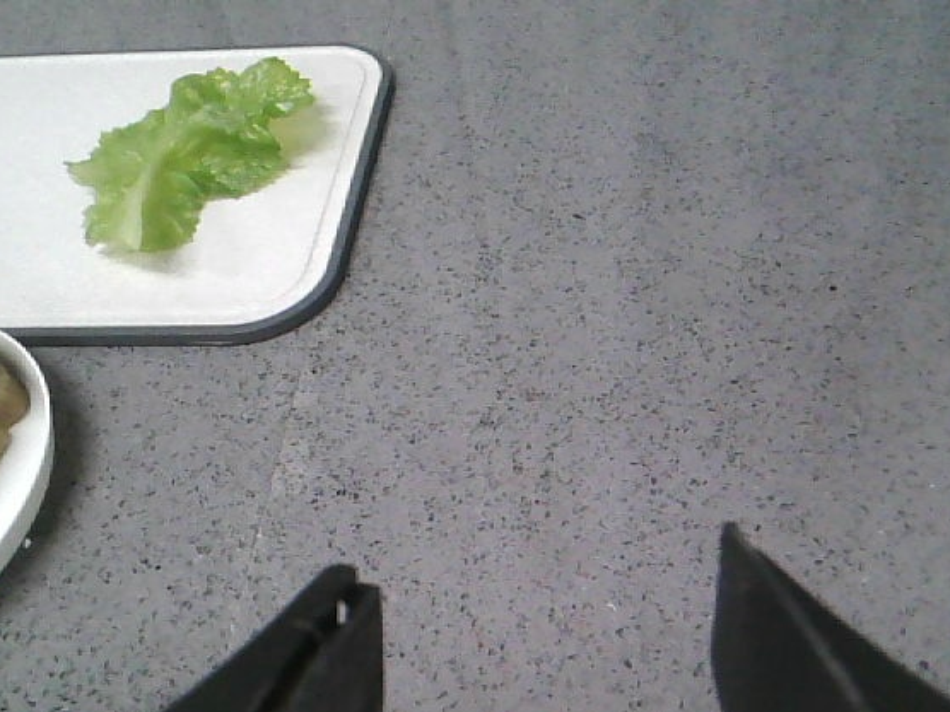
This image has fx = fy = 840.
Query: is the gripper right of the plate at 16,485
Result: Yep.
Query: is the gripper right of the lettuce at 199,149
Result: Yep.
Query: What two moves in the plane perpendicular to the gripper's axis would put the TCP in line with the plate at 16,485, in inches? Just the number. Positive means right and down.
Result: (-7.9, 3.1)
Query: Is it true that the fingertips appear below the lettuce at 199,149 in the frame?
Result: Yep.
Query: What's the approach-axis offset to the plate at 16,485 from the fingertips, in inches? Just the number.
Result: 7.6
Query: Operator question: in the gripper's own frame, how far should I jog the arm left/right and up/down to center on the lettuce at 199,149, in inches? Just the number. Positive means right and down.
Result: (-7.0, -1.3)
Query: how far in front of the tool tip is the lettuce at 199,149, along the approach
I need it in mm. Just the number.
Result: 361
